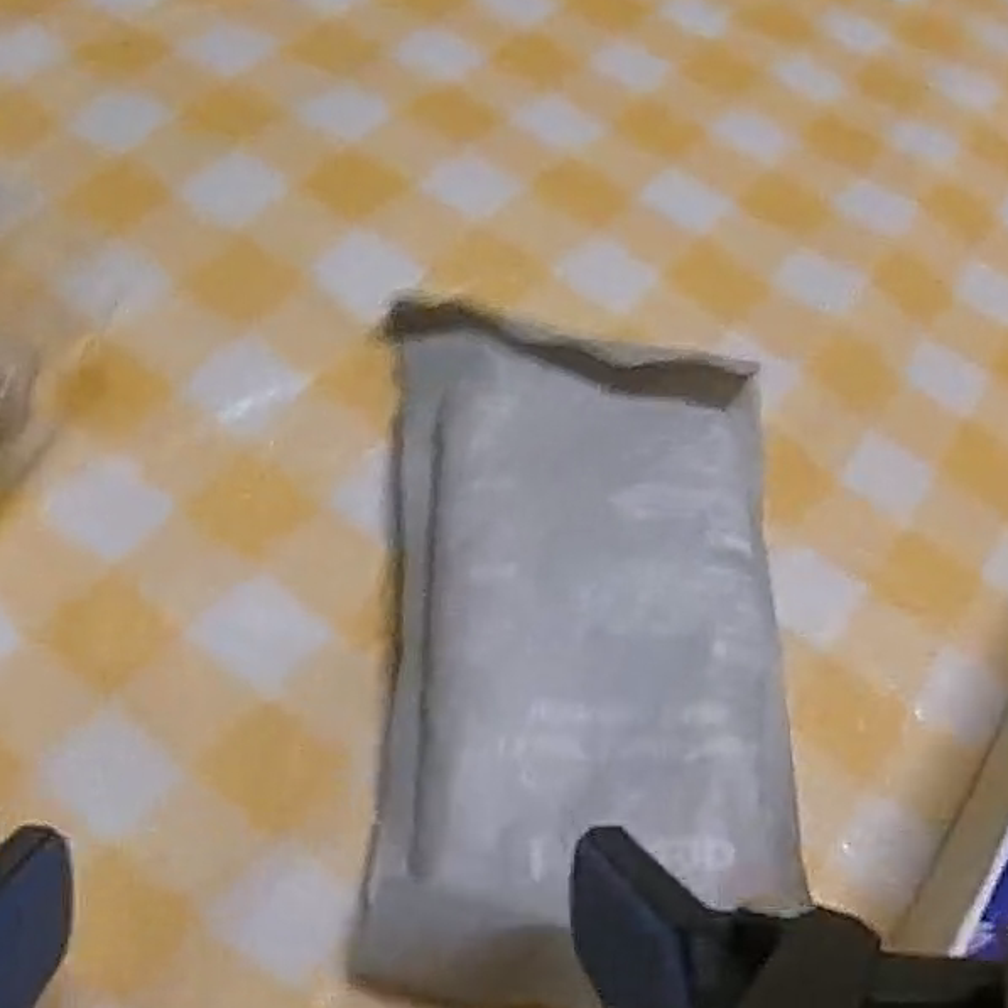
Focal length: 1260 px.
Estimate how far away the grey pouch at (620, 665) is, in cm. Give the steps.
Physical span: about 6.7 cm
Edge pixels: (398, 652), (779, 675)
Apparent span = sqrt((779 - 398)^2 + (675 - 652)^2) = 382 px
Distance = focal length * physical span / apparent span = 1260 * 6.7 / 382 = 22.1 cm
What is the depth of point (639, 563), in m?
0.22
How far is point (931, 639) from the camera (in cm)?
23.5
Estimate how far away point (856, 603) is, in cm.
23.8
